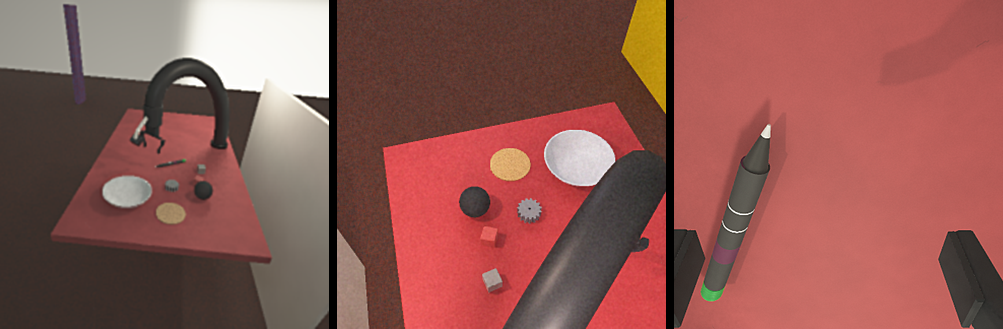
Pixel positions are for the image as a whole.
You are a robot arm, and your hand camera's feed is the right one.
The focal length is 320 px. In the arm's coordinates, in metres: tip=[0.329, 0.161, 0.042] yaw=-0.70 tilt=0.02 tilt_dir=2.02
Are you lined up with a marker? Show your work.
Marker: at (737, 215)
Spot straight below the gripper: (825, 121)
Error right in the picture ≈ -0.047 m
Error up in the picture ≈ -0.050 m
Picture right, in the arm's axes = (cos(yaw), sin(yaw)) = (cos(-0.70), sin(-0.70)) = (0.765, -0.644)
Picture up, in the arm's axes = (-sin(yaw), cos(yaw)) = (0.644, 0.765)
Move = error right × picture right + error up × picture up = -0.047 × (0.765, -0.644) + (-0.050) × (0.644, 0.765) = (-0.068, -0.008) m
Goal = tip + move = (0.329, 0.161) + (-0.068, -0.008) = (0.261, 0.153) m
Length of the move = √((-0.068)² + (-0.008)²) = 0.068 m
Lined up (within 0.02 m)? 0.068 ≥ 0.02, so no
